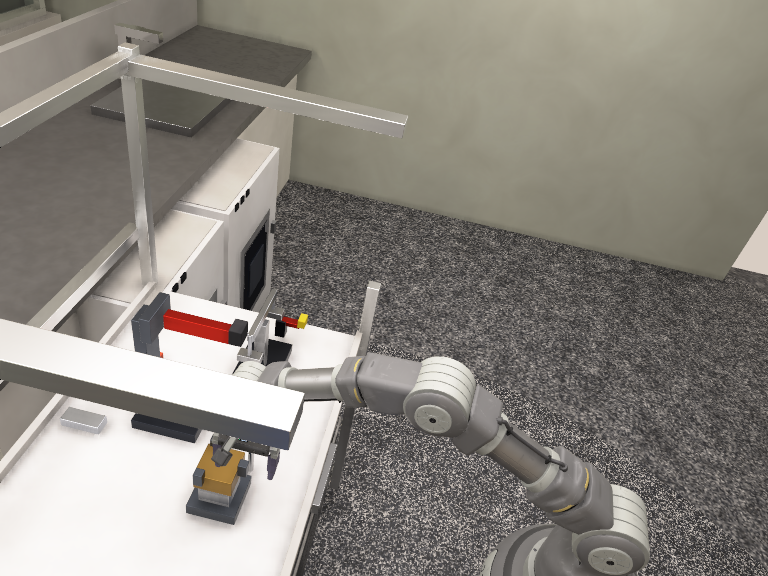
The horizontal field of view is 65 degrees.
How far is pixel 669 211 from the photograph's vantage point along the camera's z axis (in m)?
3.928

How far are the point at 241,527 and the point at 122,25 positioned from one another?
2.266 meters

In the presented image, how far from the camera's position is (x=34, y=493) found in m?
1.286

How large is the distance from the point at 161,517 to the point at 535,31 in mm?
3199

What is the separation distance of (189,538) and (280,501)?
0.207 m

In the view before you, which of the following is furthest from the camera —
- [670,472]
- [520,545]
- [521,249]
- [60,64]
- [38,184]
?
[521,249]

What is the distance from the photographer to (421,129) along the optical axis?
12.732 ft

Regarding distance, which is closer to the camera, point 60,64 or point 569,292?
point 60,64

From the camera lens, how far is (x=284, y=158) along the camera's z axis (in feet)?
12.832

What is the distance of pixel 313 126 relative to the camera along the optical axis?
399.3 cm

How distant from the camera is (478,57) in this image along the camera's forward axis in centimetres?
356.1

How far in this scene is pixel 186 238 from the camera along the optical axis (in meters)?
2.082

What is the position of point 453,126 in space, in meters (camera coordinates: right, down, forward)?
(0.445, -1.035, 3.834)

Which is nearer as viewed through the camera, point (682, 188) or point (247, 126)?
point (247, 126)

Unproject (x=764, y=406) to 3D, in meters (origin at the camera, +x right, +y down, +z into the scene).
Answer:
(2.034, 0.634, 3.198)

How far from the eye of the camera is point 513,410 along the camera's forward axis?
2.872 meters

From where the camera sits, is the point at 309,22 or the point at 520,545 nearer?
the point at 520,545

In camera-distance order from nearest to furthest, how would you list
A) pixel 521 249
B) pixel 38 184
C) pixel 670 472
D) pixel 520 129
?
pixel 38 184, pixel 670 472, pixel 520 129, pixel 521 249

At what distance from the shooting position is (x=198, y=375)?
2.295 ft

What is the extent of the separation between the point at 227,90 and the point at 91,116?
4.663 feet

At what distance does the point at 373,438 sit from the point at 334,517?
0.416m

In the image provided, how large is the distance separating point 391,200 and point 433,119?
66.1 cm

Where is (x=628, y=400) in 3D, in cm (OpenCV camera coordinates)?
(125.1, 57.5, 305.9)
